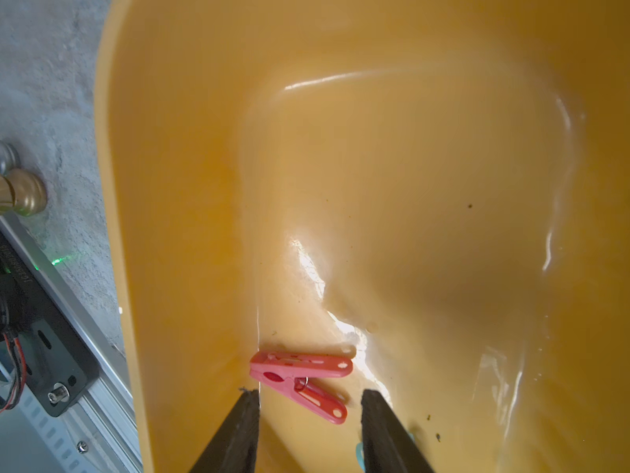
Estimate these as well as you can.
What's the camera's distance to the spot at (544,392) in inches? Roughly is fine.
The camera depth at the spot at (544,392) is 5 inches.

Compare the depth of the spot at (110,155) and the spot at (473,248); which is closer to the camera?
Between the spot at (110,155) and the spot at (473,248), the one closer to the camera is the spot at (110,155).

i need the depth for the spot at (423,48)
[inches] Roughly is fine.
From the lens, the spot at (423,48) is about 4 inches away.

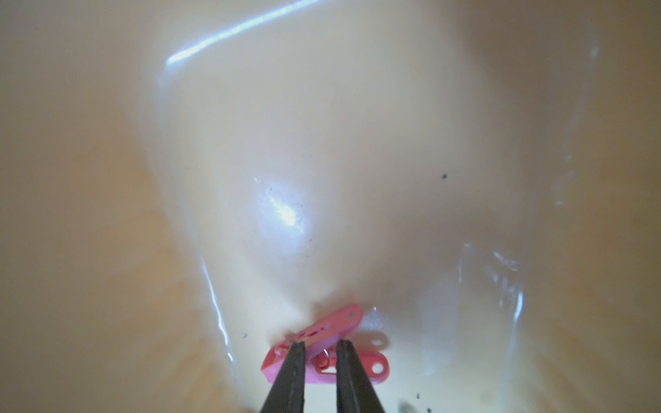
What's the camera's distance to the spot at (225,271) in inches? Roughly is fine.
The camera depth at the spot at (225,271) is 4 inches.

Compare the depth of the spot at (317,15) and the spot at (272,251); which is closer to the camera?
Between the spot at (317,15) and the spot at (272,251), the one closer to the camera is the spot at (317,15).

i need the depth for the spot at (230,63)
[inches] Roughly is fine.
From the lens, the spot at (230,63) is about 3 inches away.

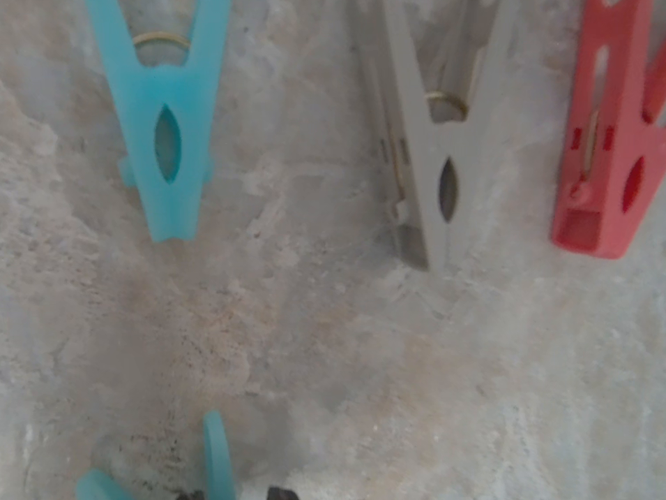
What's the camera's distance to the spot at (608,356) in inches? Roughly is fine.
The camera depth at the spot at (608,356) is 6 inches.

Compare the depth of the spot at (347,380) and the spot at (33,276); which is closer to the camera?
Between the spot at (347,380) and the spot at (33,276), the one closer to the camera is the spot at (33,276).

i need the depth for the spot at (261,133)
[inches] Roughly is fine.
From the lens, the spot at (261,133) is about 4 inches away.

